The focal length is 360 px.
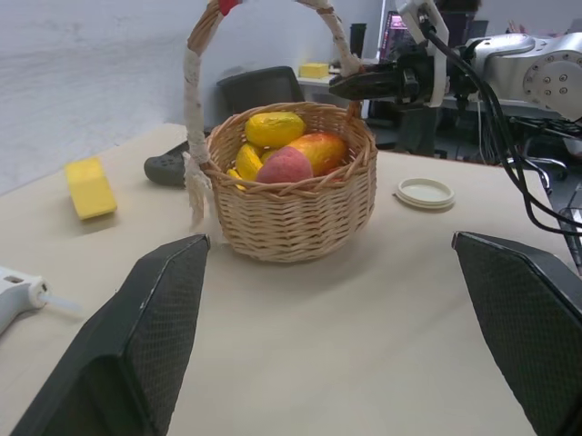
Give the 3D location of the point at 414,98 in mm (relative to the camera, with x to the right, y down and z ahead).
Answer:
(122, -121, 353)

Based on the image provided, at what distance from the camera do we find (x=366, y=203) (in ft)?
1.20

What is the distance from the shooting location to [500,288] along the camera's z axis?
8.1cm

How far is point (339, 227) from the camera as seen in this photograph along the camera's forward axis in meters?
0.35

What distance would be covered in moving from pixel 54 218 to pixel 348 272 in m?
0.39

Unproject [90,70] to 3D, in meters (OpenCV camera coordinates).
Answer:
(-0.366, -0.274, 0.645)

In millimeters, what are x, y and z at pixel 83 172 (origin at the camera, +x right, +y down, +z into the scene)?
(-301, -70, 514)

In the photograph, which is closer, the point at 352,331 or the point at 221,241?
the point at 352,331

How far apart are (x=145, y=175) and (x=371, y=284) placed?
1.387ft

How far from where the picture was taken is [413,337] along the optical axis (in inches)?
11.75

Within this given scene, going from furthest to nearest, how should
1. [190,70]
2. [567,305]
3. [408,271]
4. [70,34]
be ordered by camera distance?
[70,34]
[408,271]
[190,70]
[567,305]

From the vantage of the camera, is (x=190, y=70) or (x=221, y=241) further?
(x=221, y=241)

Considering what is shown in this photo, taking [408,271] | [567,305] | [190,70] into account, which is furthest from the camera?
[408,271]

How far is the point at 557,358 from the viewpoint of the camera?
0.06 metres

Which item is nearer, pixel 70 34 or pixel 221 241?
pixel 221 241

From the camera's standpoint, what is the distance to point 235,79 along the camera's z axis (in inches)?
37.60

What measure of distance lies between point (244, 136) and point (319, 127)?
95mm

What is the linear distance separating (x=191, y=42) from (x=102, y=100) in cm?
50.1

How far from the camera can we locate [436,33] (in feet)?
1.05

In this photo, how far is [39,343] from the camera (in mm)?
294

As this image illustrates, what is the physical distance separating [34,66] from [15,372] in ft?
1.65

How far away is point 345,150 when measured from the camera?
416 mm

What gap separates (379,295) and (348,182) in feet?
0.37
